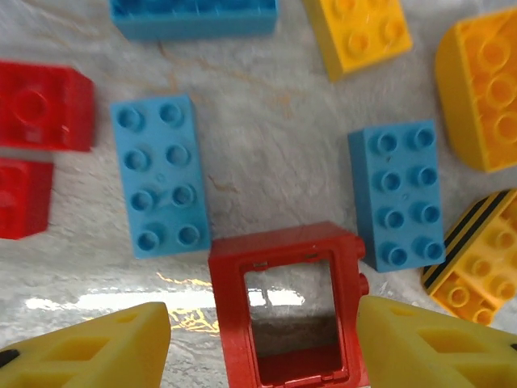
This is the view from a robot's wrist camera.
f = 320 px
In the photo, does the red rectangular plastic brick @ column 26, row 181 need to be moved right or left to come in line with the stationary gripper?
Right.

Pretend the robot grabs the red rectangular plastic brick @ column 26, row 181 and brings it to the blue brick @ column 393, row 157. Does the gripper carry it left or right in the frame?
Right.

